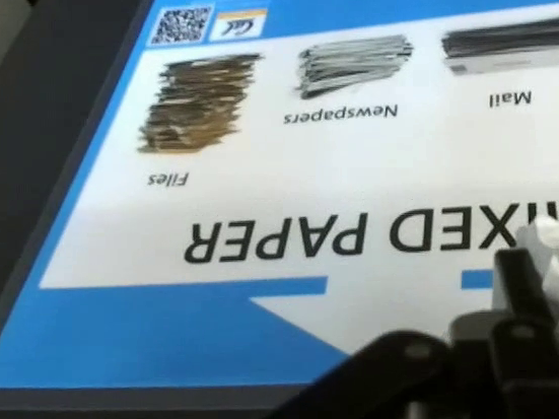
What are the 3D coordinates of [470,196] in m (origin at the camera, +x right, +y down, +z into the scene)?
(0.065, -0.004, 0.249)

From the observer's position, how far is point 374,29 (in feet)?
1.056

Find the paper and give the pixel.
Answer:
[553, 236]

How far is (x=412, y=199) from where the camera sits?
0.257m

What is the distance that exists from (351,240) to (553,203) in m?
0.069

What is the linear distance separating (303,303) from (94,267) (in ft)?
0.280

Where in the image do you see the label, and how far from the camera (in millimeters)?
[427, 161], 265 millimeters

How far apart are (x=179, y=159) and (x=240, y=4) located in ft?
0.325

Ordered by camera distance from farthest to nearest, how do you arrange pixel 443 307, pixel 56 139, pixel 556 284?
pixel 56 139
pixel 443 307
pixel 556 284

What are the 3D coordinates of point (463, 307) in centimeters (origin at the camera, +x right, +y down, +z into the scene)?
(5.6, 3.1, 22.5)

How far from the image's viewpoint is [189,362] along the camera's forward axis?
24.9 centimetres

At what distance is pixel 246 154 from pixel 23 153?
105mm

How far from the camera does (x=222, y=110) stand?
320 mm

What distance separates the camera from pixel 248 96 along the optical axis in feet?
1.051

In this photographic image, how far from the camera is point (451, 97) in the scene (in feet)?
0.923

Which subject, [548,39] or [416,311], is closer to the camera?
[416,311]

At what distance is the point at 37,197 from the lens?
0.323 meters

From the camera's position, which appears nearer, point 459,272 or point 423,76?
point 459,272

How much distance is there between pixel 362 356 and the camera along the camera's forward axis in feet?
0.390
